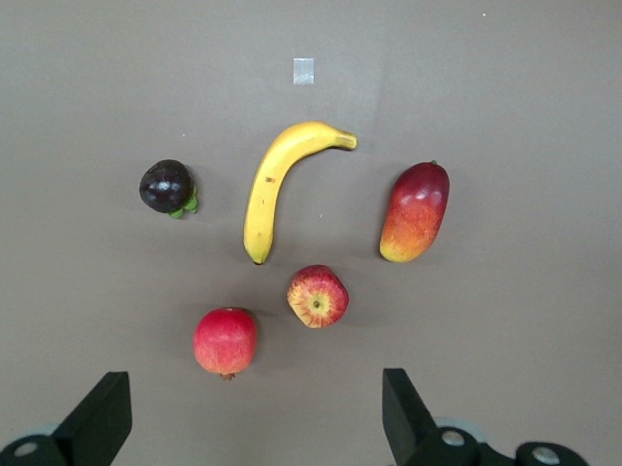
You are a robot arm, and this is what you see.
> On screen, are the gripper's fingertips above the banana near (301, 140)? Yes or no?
No
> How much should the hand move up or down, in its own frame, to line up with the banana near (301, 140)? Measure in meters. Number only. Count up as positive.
0.120
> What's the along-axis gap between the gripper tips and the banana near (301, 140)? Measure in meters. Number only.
0.326
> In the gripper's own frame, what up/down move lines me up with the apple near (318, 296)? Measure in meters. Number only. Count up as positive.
-0.054
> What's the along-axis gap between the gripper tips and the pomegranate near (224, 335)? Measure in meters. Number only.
0.317
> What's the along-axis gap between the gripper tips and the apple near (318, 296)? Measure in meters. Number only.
0.314
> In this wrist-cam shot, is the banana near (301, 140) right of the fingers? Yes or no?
Yes
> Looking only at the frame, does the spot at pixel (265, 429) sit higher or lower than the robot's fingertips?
Lower
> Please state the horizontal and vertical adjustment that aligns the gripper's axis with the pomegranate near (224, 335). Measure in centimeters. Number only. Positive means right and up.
(-6.0, -10.0)
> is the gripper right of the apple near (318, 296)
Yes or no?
No
